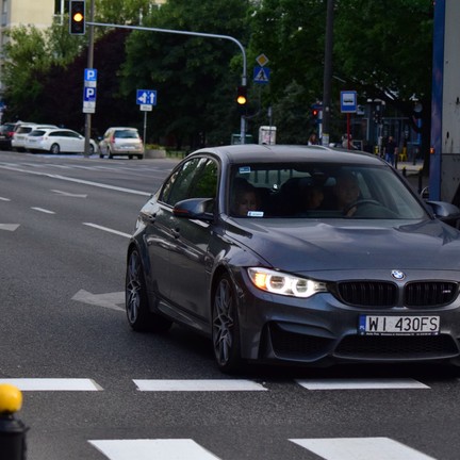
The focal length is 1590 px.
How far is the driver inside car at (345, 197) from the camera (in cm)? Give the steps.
Edges: (343, 172), (351, 216)
True span ~ 29.5 cm
Span in the image = sqrt((351 - 343)**2 + (216 - 172)**2) = 45 px
Depth = focal length * true span / span in the image = 1590 * 29.5 / 45 = 1042.3 cm
